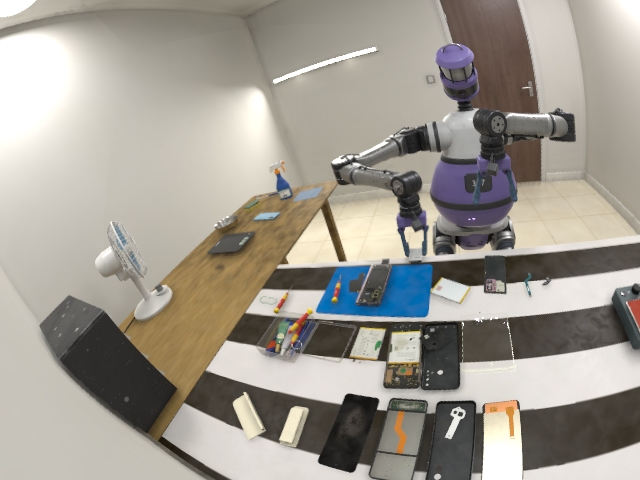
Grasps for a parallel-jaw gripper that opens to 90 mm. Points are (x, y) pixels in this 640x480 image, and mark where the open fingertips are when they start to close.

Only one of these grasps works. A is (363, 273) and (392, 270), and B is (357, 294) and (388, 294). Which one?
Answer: B

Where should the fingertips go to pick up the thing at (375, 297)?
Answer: [[360, 285], [391, 286]]

